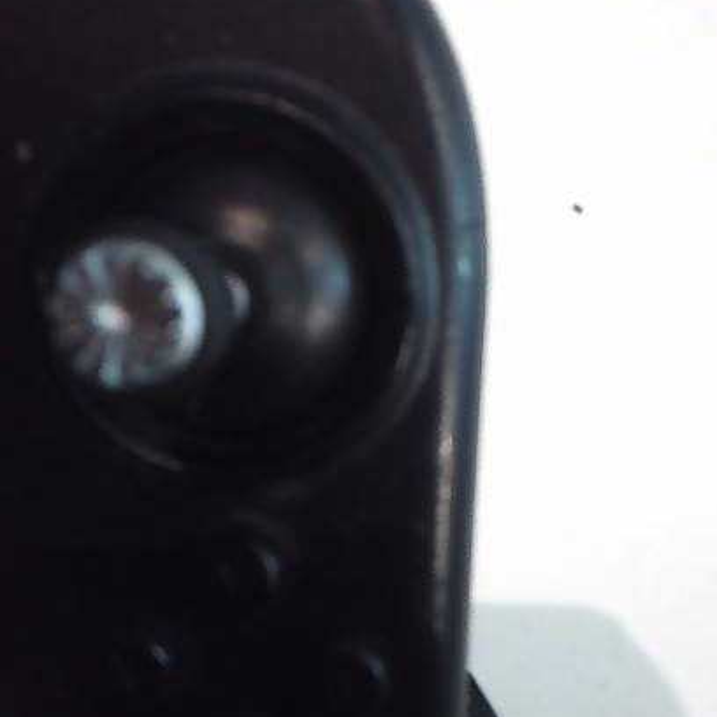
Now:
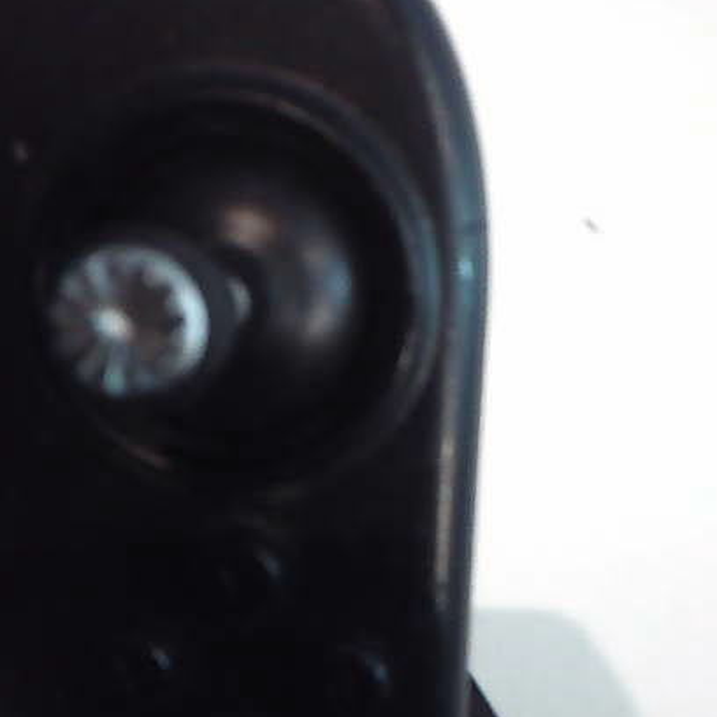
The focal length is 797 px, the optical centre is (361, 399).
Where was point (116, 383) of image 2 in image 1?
[113, 375]
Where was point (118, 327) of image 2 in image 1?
[115, 320]
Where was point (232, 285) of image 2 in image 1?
[230, 280]
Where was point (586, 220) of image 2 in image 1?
[575, 205]
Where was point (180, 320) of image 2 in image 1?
[176, 313]
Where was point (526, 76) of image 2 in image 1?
[518, 67]
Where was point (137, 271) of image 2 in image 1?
[134, 263]
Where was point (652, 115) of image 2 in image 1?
[645, 103]
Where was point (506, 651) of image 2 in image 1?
[510, 642]
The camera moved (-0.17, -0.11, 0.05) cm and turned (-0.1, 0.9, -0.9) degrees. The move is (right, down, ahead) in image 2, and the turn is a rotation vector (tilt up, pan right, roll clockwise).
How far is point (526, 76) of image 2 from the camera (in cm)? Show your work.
Match in image 1: (518, 67)
Lens distortion: small
Corrected for the turn = (518, 67) rotated by (0.1, -0.9, 0.9) degrees = (510, 69)
Parallax in x = 510 - 526 = -16 px
Pixels from centre = 510 - 361 = 149 px
Depth = (focal length × move right - pixels from centre × move ahead) / parallax = (797 × (-0.17) - 149 × 0.05) / (-16) = (-135.49 - 7.45) / (-16) = -142.94 / (-16) = 8.9 cm
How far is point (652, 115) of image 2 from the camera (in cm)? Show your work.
Match in image 1: (645, 103)
Lens distortion: small
Corrected for the turn = (645, 103) rotated by (0.1, -0.9, 0.9) degrees = (636, 107)
Parallax in x = 636 - 652 = -16 px
Pixels from centre = 636 - 361 = 275 px
Depth = (focal length × move right - pixels from centre × move ahead) / parallax = (797 × (-0.17) - 275 × 0.05) / (-16) = (-135.49 - 13.75) / (-16) = -149.24 / (-16) = 9.3 cm
